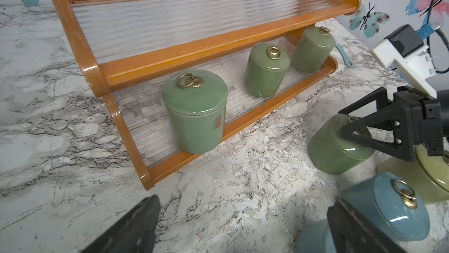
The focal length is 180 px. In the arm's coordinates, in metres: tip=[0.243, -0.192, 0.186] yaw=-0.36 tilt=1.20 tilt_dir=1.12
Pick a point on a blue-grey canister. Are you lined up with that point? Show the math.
Blue-grey canister: at (382, 197)
Going straight down, the gripper lands at: (209, 243)
Offset right in the image: about 0.206 m
Offset up in the image: about 0.041 m
Image right, in the arm's axes = (cos(yaw), sin(yaw)) = (cos(-0.36), sin(-0.36)) = (0.936, -0.352)
Image up, in the arm's axes = (-sin(yaw), cos(yaw)) = (0.352, 0.936)
Move = offset right * image right + offset up * image up = 0.206 * (0.936, -0.352) + 0.041 * (0.352, 0.936) = (0.207, -0.034) m
Target = tip + move = (0.243, -0.192) + (0.207, -0.034) = (0.450, -0.226) m
Distance to move = sqrt(0.207^2 + (-0.034)^2) = 0.210 m
Lined up (within 0.02 m)? 0.210 >= 0.02, so no
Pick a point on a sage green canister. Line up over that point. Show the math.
Sage green canister: at (335, 154)
Going straight down, the gripper lands at: (209, 243)
Offset right in the image: about 0.171 m
Offset up in the image: about 0.099 m
Image right, in the arm's axes = (cos(yaw), sin(yaw)) = (cos(-0.36), sin(-0.36)) = (0.936, -0.352)
Image up, in the arm's axes = (-sin(yaw), cos(yaw)) = (0.352, 0.936)
Move = offset right * image right + offset up * image up = 0.171 * (0.936, -0.352) + 0.099 * (0.352, 0.936) = (0.195, 0.032) m
Target = tip + move = (0.243, -0.192) + (0.195, 0.032) = (0.438, -0.160) m
Distance to move = sqrt(0.195^2 + 0.032^2) = 0.198 m
Lined up to begin with (within 0.02 m)? 0.198 >= 0.02, so no
